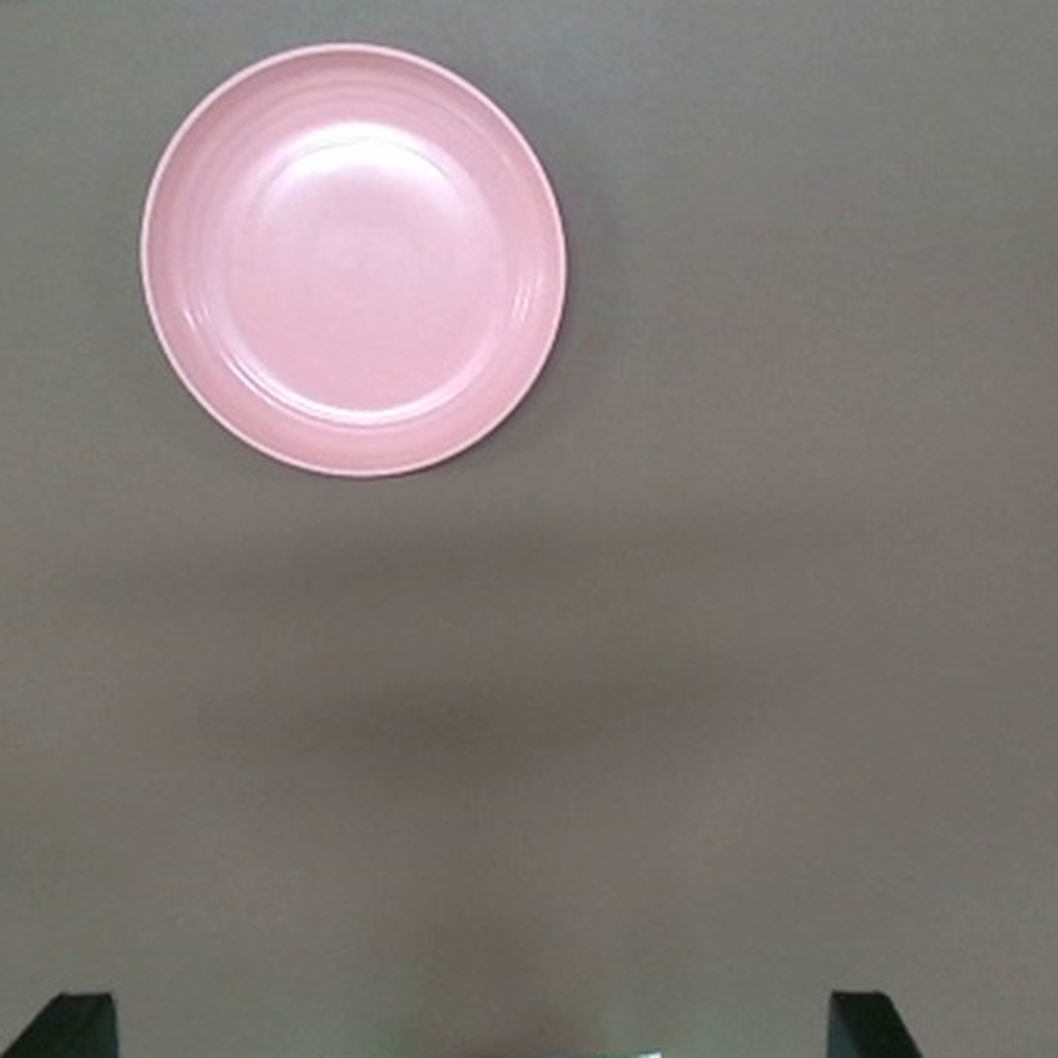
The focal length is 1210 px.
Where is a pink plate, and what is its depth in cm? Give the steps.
Pixel: (352, 228)
Opposite edges: (353, 48), (353, 473)
Size in the image = 473 - 48 = 425 px
Physical size ≈ 19.6 cm
Distance from the camera = focal length × physical size / size in the image = 1210 × 19.6 / 425 = 55.8 cm
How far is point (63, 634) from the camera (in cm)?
63.2
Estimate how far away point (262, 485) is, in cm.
61.5
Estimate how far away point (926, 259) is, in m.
0.596
